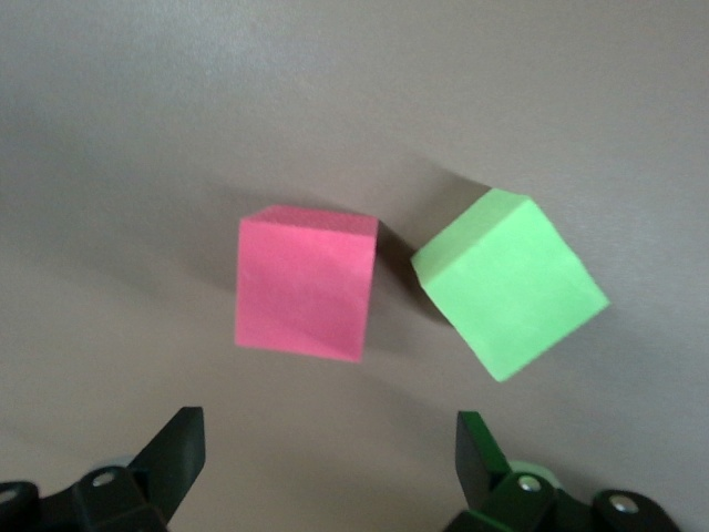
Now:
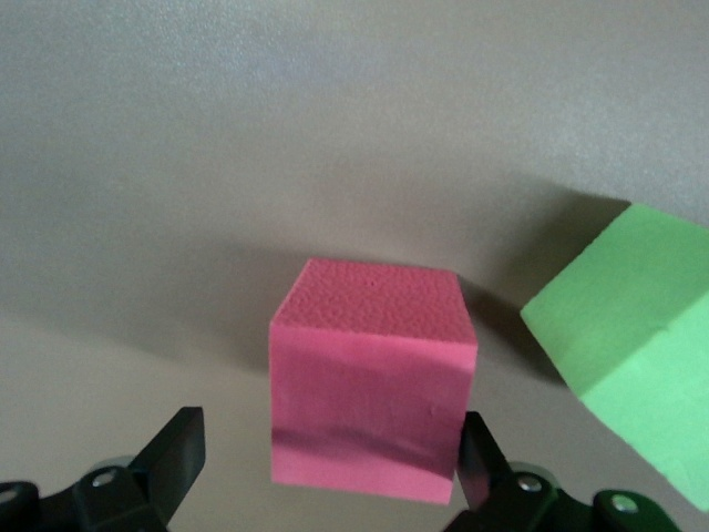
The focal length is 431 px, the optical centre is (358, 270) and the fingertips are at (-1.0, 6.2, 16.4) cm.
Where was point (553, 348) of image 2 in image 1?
[421, 269]
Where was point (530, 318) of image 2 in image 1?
[415, 258]
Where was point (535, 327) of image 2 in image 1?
[416, 262]
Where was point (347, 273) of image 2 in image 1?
[299, 210]
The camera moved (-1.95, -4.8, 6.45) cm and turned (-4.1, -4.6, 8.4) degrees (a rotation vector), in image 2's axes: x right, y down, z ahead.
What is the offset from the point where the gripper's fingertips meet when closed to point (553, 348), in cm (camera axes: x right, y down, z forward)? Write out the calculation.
Same point in image 1: (421, 269)
Lens distortion: small
With the camera's turn undone = (421, 269) rotated by (4.1, 4.6, -8.4) degrees = (454, 226)
Disparity in y = 226 − 348 = -122 px
Pixels from centre = 226 − 270 = -44 px
Depth = (focal length × move down − pixels from centre × move ahead) / disparity = (431 × (-4.8) − (-44) × 6.45) / (-122) = (-2068.8 − (-283.8)) / (-122) = -1785 / (-122) = 14.6 cm
Right of the camera = (x − centre x) × depth / focal length = (553 − 358) × 14.6 / 431 = 6.6 cm
Down from the camera = (y − centre y) × depth / focal length = (348 − 270) × 14.6 / 431 = 2.6 cm
From the fingertips = (right, down, depth) − fingertips = (6.6, 2.6, 14.6) − (-1.0, 6.2, 16.4) = (7.6, -3.6, -1.8) cm
If I closed now, would that point be between the fingertips? no
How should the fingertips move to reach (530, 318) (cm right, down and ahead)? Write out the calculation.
Same point in image 1: (415, 258)
Lens distortion: small
With the camera's turn undone = (415, 258) rotated by (4.1, 4.6, -8.4) degrees = (446, 216)
Disparity in y = 216 − 318 = -102 px
Pixels from centre = 216 − 270 = -54 px
Depth = (focal length × move down − pixels from centre × move ahead) / disparity = (431 × (-4.8) − (-54) × 6.45) / (-102) = (-2068.8 − (-348.3)) / (-102) = -1720.5 / (-102) = 16.9 cm
Right of the camera = (x − centre x) × depth / focal length = (530 − 358) × 16.9 / 431 = 6.7 cm
Down from the camera = (y − centre y) × depth / focal length = (318 − 270) × 16.9 / 431 = 1.9 cm
From the fingertips = (right, down, depth) − fingertips = (6.7, 1.9, 16.9) − (-1.0, 6.2, 16.4) = (7.7, -4.3, 0.5) cm
If I closed now, would that point be between the fingertips? no
